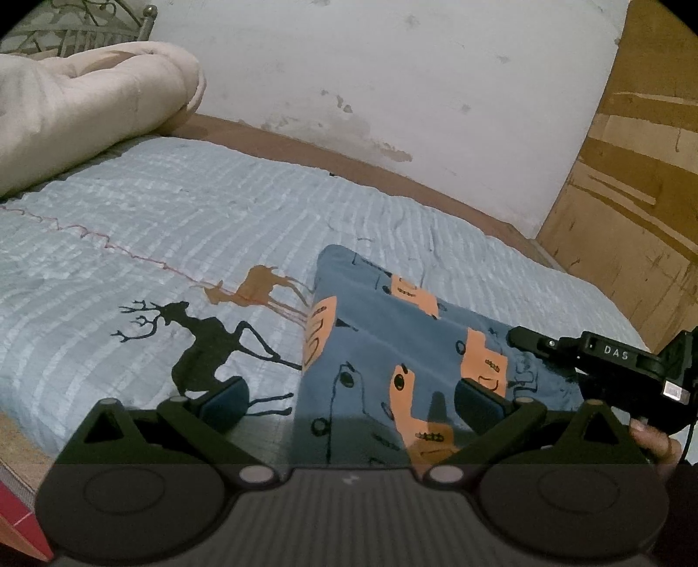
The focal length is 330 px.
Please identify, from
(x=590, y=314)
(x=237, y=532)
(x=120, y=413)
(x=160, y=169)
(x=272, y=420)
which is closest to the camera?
(x=237, y=532)

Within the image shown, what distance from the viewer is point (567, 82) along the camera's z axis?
99.6 cm

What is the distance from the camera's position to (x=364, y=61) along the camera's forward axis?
1.105 meters

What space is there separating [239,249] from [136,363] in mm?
163

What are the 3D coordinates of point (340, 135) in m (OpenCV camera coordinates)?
(-0.048, -0.730, 1.301)

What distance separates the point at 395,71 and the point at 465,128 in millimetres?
397

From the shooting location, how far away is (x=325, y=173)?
0.611m

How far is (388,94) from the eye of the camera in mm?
1179

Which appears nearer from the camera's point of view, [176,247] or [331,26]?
[176,247]

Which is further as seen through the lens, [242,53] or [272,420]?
[242,53]

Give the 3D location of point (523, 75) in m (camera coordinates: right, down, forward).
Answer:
(0.774, -1.011, 1.033)

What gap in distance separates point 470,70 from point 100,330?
5.016ft

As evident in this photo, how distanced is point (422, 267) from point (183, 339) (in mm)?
302

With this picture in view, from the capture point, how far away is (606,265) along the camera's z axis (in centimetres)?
89.3

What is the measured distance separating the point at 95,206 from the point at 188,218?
116mm

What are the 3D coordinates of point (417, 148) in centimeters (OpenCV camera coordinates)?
(29.4, -67.3, 129.8)

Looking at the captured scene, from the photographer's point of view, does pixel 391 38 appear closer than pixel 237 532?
No

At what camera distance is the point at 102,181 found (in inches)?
12.08

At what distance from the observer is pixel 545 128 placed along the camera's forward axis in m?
1.148

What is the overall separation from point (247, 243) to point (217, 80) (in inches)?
56.27

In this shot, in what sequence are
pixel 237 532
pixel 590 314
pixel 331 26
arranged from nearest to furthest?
1. pixel 237 532
2. pixel 590 314
3. pixel 331 26

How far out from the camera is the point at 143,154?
16.72 inches

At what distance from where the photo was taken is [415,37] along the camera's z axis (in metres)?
1.020
